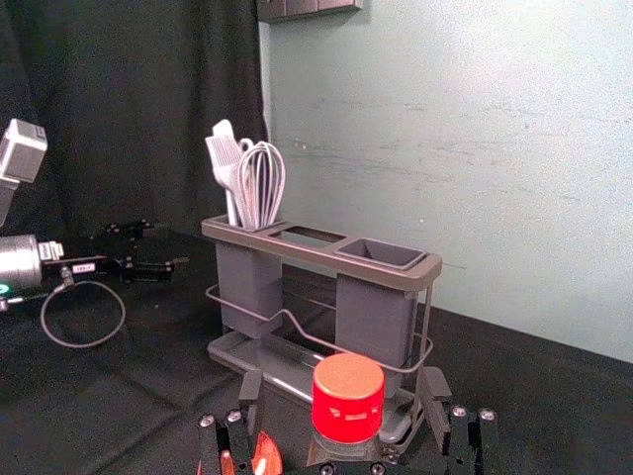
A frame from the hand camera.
### Which of the spot at 395,298 and the spot at 73,332 is at the front, depth-wise?
the spot at 395,298

### Give me the range from the camera to the spot at 545,311. Answer in cm.
76.2 centimetres

### Now find how far the spot at 282,355 is from the spot at 73,332. Answer in cm.
27.0 centimetres

### I want the depth gap: how far behind the spot at 111,419 is the spot at 282,355 in cm?
8.3 centimetres

### Taking depth into account, what's the distance between the spot at 270,225 and the spot at 227,364 in cm?
16.4 centimetres

